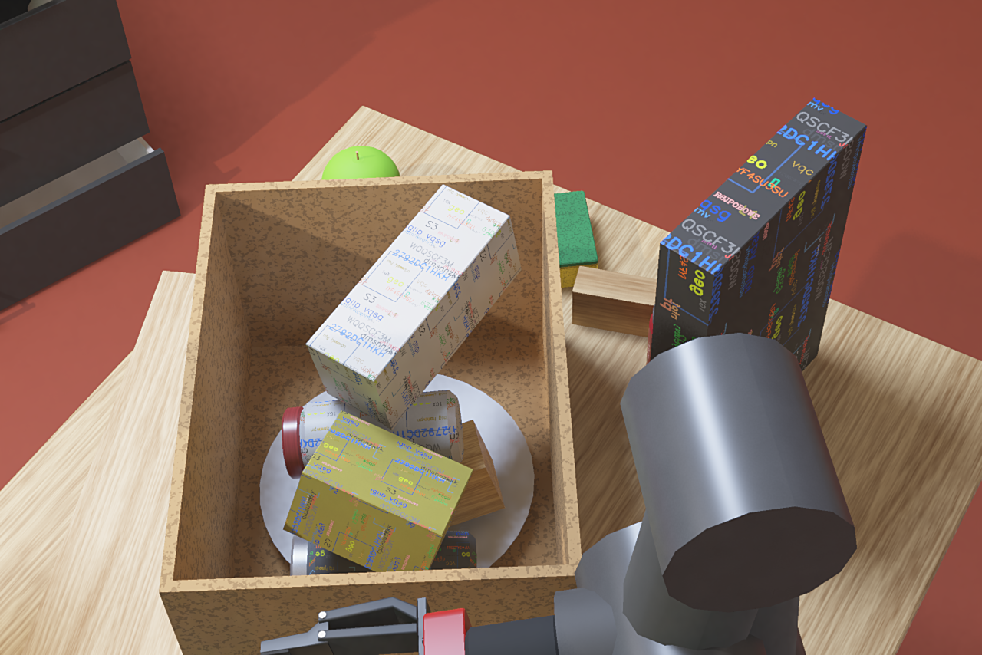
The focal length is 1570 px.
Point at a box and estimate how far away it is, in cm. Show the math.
Location: (416, 306)
Opposite edges: (338, 400), (493, 208)
Size in pixels = sqrt((493 - 338)^2 + (400 - 208)^2) = 247 px
True size ≈ 20.1 cm
Distance = focal length * true size / size in pixels = 1570 * 20.1 / 247 = 127.8 cm
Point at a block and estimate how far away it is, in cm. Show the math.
Location: (613, 301)
Opposite edges: (607, 330), (618, 272)
Size in pixels = sqrt((618 - 607)^2 + (330 - 272)^2) = 59 px
True size ≈ 5.9 cm
Distance = focal length * true size / size in pixels = 1570 * 5.9 / 59 = 157.0 cm
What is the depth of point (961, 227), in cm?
256.5
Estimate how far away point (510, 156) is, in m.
2.696
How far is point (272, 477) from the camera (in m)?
1.408
